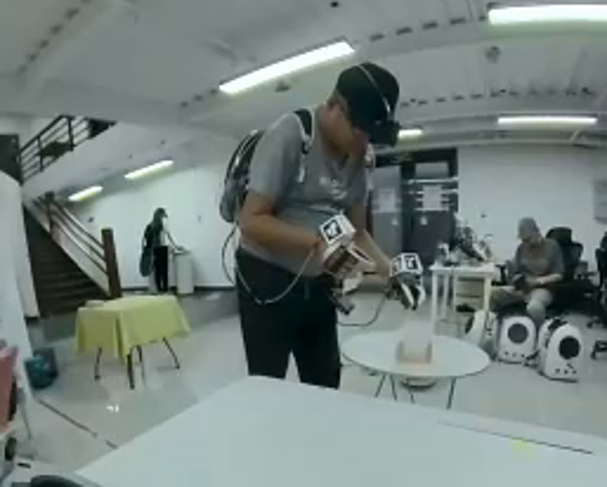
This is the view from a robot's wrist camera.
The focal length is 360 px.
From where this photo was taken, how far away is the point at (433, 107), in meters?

The point at (433, 107) sits about 5.333 meters away.

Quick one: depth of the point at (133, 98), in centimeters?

411.8 centimeters from the camera.

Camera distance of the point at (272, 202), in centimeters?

It's 120.6 centimeters away.

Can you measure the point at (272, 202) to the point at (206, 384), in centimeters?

Looks like 217.6 centimeters.

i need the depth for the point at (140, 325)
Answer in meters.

About 2.645 meters from the camera.

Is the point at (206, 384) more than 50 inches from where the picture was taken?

Yes.

